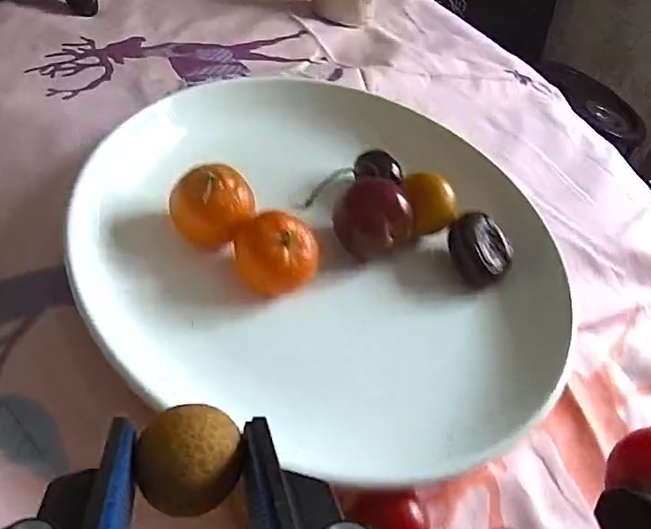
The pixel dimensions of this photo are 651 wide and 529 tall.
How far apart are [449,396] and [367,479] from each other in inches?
3.10

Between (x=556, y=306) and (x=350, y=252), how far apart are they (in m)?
0.112

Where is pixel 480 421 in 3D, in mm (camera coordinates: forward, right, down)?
(225, 70, 65)

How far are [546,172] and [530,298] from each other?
16.2cm

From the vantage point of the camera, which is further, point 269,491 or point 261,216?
point 261,216

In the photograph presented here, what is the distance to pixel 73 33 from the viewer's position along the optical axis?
1.293ft

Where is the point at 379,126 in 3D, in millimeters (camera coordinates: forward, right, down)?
(342, 37, -87)

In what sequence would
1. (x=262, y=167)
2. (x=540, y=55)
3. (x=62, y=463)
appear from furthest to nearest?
1. (x=540, y=55)
2. (x=262, y=167)
3. (x=62, y=463)

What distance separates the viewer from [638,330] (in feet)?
1.024

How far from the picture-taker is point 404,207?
10.53 inches

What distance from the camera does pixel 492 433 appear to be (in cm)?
21.1

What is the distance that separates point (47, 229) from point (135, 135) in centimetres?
6.8

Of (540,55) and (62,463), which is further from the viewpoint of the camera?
(540,55)

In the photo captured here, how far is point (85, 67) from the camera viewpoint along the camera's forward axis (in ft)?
1.169

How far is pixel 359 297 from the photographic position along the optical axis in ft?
0.873

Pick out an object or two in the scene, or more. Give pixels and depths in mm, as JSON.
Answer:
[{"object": "small tan fruit", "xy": [189, 458], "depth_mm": 106}, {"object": "white plate", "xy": [330, 387], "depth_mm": 229}]

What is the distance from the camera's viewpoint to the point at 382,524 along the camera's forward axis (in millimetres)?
178

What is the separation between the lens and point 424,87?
0.434m
